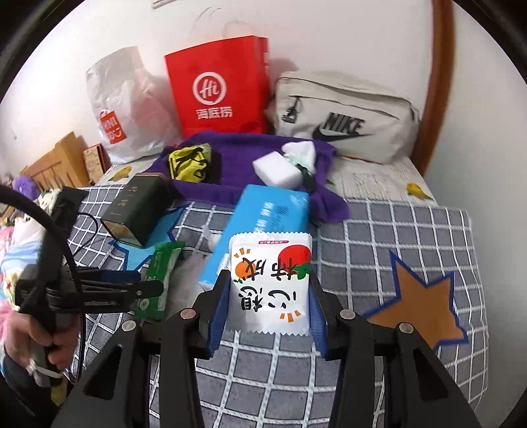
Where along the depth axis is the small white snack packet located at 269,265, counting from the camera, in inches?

4.4 in.

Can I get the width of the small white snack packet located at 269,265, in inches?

1.7 in.

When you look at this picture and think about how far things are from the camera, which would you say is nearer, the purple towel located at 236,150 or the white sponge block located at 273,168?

The white sponge block.

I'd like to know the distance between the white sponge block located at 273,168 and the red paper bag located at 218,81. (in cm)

26.0 cm.

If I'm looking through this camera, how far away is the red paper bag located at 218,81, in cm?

36.4 cm.

